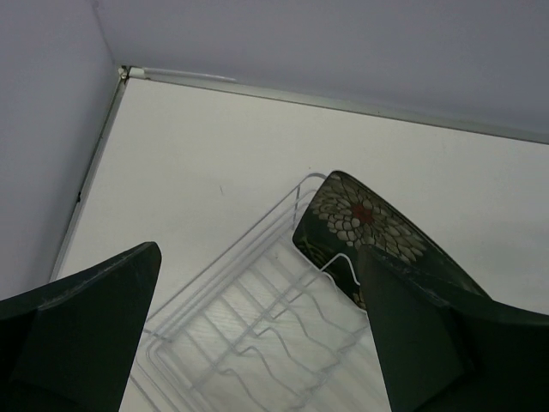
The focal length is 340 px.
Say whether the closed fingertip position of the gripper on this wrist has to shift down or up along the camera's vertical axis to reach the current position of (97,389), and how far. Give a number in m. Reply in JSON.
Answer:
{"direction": "down", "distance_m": 0.035}

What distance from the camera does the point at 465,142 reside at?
599 mm

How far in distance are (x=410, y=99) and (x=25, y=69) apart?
0.588 metres

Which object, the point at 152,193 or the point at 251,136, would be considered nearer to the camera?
the point at 152,193

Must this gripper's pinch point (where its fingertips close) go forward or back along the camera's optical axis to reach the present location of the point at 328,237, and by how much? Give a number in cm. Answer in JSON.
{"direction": "forward", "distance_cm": 25.7}

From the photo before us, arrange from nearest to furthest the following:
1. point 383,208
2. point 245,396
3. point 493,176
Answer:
point 383,208
point 245,396
point 493,176

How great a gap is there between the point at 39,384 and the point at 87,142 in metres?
0.541

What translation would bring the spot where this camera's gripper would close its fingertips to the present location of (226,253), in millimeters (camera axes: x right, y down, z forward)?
(-58, 43, 328)

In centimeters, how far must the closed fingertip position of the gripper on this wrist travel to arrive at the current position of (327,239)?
27.3

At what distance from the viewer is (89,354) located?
9.3cm

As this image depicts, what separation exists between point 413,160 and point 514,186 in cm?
18.1

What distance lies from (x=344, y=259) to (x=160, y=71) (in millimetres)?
462

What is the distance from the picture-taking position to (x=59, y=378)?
80 mm

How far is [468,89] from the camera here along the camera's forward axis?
572 millimetres

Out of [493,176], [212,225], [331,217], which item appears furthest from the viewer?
[493,176]

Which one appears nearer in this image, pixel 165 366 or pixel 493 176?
pixel 165 366

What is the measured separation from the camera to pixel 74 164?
50.8 centimetres

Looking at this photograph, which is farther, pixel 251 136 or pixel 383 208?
pixel 251 136

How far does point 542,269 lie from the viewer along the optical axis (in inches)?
20.37

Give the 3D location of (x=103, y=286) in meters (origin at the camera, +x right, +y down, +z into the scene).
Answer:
(-0.051, 0.023, 0.100)

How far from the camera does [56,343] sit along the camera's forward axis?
0.079 meters

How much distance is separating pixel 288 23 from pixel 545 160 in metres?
0.521

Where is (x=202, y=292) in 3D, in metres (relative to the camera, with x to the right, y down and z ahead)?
(-0.093, 0.109, 0.453)

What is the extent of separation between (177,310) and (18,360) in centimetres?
39.4

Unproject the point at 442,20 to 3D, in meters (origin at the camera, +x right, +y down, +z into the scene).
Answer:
(0.239, -0.266, 0.461)

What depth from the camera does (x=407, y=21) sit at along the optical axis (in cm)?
46.9

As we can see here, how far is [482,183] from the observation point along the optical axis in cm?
56.9
